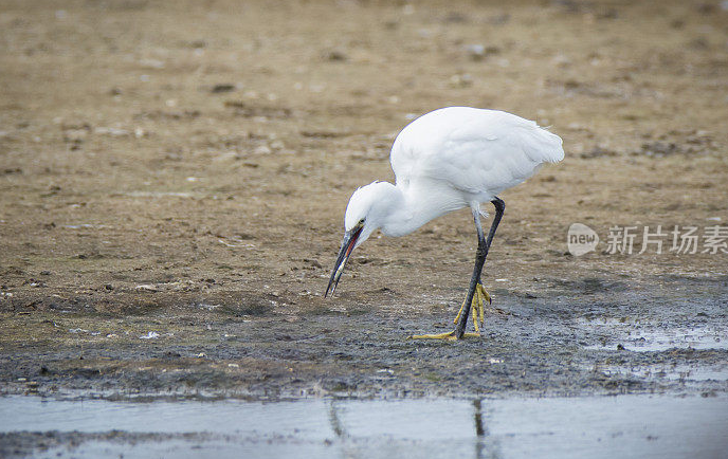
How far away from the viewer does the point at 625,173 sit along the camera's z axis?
63.0 feet

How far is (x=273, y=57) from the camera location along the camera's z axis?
26880 mm

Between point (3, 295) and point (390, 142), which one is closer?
point (3, 295)

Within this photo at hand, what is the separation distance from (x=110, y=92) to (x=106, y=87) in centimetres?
51

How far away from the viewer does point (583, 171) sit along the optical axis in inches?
764

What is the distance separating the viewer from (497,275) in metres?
14.5

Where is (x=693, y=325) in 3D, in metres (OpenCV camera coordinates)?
(2.07, 0.60, 12.67)

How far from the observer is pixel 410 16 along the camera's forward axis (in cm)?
3184

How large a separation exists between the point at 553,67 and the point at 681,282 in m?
12.1

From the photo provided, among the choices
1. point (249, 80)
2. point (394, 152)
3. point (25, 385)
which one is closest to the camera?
point (25, 385)

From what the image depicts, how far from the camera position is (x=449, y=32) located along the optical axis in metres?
29.7

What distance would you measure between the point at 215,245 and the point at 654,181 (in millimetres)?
5088

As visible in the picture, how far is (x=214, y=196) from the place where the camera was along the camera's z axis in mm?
17871

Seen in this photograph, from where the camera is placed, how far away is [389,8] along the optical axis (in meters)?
32.9

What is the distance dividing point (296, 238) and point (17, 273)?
2681mm

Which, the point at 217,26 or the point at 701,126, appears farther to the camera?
the point at 217,26

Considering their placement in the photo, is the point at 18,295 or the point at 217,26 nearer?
the point at 18,295

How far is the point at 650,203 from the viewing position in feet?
57.8

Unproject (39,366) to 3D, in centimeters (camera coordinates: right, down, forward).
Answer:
(-175, 74, 1093)

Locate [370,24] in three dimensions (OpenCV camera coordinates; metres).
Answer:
(0.10, -3.08, 30.45)

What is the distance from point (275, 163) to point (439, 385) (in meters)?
9.27

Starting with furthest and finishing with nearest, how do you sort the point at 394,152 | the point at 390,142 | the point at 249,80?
the point at 249,80 > the point at 390,142 > the point at 394,152

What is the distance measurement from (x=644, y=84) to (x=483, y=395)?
15205mm
